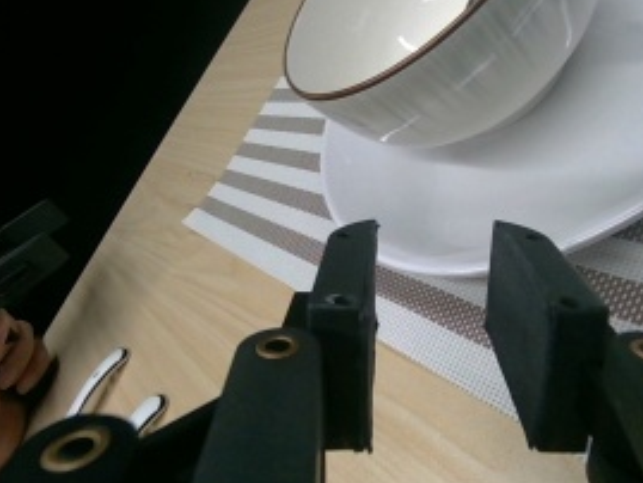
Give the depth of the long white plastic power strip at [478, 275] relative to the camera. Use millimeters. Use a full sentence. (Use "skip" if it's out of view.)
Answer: skip
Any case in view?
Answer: no
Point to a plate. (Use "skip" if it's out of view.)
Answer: [641, 118]
